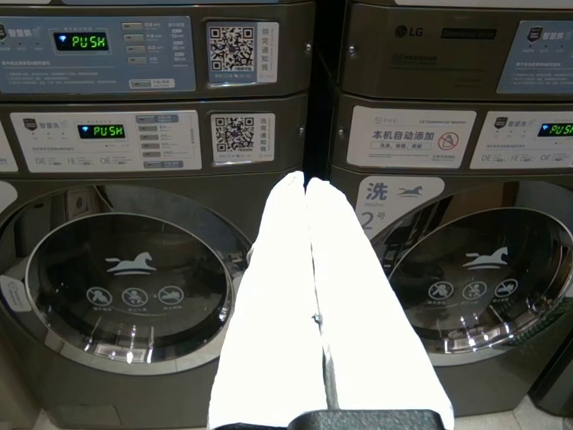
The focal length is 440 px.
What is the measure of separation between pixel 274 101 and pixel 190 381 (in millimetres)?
762

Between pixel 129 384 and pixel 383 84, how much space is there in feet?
3.051

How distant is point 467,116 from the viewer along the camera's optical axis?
2.326 ft

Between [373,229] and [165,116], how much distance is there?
1.404 ft

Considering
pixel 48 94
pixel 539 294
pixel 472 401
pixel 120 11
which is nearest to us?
pixel 120 11

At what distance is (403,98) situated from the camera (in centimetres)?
68.7

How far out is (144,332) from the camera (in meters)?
0.999

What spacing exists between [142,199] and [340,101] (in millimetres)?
375

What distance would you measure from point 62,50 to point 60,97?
7.2 centimetres

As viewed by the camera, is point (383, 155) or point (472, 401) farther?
point (472, 401)

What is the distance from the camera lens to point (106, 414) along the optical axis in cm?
118.7

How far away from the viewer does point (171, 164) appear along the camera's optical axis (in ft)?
2.349

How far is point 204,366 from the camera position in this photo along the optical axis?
1.061m

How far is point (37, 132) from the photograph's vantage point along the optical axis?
658 mm

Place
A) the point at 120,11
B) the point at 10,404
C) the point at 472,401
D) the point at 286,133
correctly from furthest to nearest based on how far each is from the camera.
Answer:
the point at 472,401
the point at 10,404
the point at 286,133
the point at 120,11

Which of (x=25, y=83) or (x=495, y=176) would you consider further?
(x=495, y=176)

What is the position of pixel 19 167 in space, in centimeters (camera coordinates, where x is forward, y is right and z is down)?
(69.7, -43.7, -7.7)

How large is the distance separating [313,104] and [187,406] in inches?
34.63

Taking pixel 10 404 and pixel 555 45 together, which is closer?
pixel 555 45

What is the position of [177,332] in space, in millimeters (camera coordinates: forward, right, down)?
(1006, -255, 271)

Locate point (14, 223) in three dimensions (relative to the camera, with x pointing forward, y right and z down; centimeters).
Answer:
(77.5, -49.6, 1.5)

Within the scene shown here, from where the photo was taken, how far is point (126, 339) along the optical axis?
39.59 inches

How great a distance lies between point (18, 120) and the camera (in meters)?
0.645
